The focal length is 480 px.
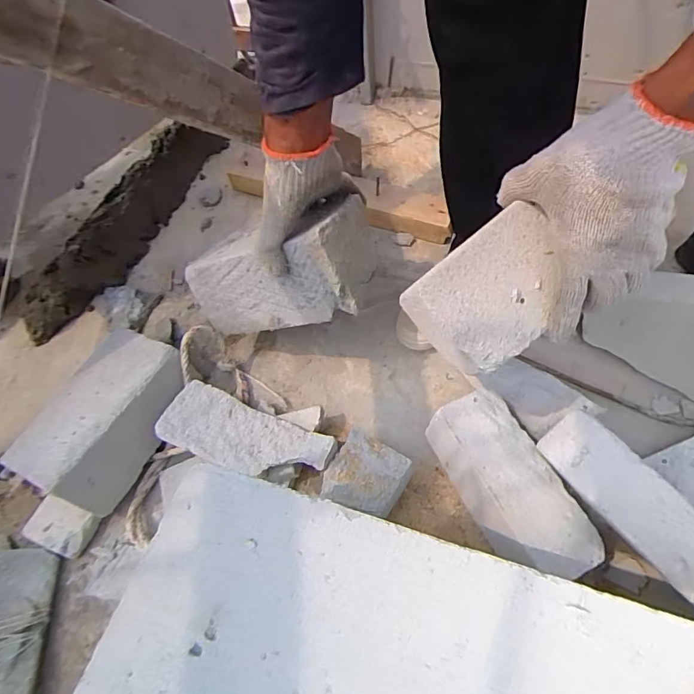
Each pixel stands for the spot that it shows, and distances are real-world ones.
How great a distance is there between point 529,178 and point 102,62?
328mm

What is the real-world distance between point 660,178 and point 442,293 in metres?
0.17

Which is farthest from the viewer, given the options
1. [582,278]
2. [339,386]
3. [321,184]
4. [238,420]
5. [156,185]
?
[156,185]

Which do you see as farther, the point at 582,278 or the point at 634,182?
the point at 582,278

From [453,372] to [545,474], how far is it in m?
0.18

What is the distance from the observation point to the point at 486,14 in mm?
409

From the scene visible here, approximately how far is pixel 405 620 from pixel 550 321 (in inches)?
9.71

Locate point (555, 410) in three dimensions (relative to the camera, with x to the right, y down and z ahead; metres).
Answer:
(0.237, 0.072, 0.536)

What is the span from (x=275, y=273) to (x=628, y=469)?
1.272ft

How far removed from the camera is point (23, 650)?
505mm

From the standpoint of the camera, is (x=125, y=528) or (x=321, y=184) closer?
(x=321, y=184)

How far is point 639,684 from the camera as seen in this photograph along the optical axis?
26.3 cm

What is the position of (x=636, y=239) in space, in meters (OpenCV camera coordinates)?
(0.208, -0.077, 0.339)

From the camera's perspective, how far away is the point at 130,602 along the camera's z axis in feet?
1.06

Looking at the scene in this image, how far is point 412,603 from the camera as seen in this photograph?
0.30m

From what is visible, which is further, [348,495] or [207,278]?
[207,278]

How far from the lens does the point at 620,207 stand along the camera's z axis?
0.33 meters

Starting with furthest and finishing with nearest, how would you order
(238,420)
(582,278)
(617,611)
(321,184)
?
(238,420) > (321,184) > (582,278) > (617,611)

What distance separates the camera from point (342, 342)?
0.67 m

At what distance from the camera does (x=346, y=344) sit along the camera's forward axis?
26.20 inches

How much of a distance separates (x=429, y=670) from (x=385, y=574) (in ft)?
0.19

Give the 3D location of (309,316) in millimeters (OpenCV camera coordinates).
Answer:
(-41, -34, 538)

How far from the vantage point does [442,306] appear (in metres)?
0.39
